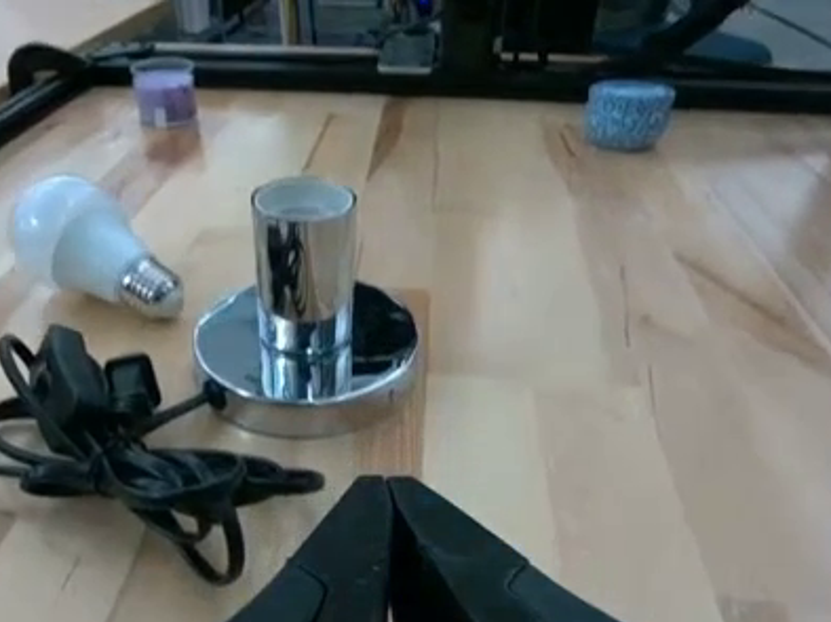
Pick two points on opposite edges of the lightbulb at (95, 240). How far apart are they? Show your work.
True size ~ 7.4 cm
Opposite edges: (13, 213), (159, 262)
Size in the image = sqrt((159 - 13)**2 + (262 - 213)**2) = 154 px
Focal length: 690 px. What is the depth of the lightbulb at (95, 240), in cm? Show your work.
Distance from the camera = focal length * true size / size in the image = 690 * 7.4 / 154 = 33.2 cm
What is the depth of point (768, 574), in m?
0.216
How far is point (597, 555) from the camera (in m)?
0.222
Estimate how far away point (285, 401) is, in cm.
26.1
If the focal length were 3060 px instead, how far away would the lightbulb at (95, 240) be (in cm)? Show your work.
Distance from the camera = focal length * true size / size in the image = 3060 * 7.4 / 154 = 147.0 cm
